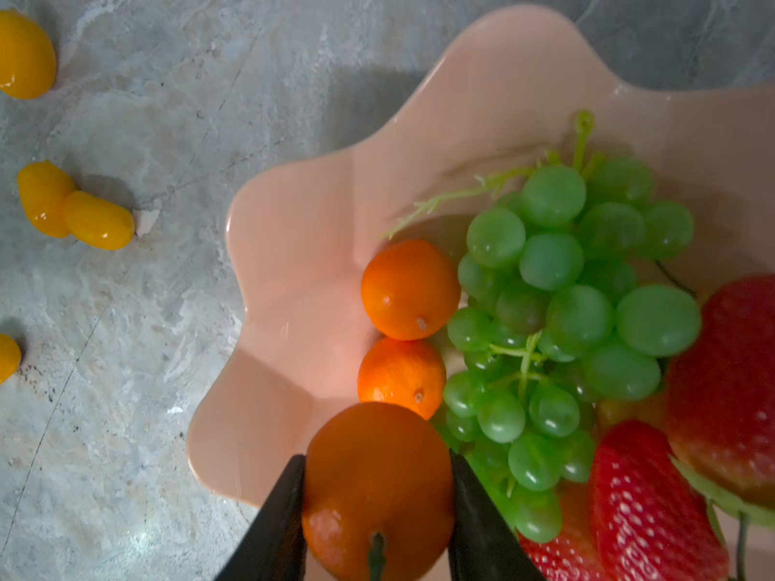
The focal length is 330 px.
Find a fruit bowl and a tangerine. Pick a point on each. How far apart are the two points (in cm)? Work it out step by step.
Fruit bowl: at (733, 148), depth ≈ 10.2 cm
Tangerine: at (410, 289), depth ≈ 13.0 cm
Gap across the image ≈ 10.7 cm
Depth gap = 13.0 − 10.2 = 2.8 cm
Distance = √(gap across the image² + depth gap²) = √(10.7² + 2.8²) = 11.1 cm
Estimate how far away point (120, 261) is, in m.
0.201
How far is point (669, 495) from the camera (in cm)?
10.0
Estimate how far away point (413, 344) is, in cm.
14.7
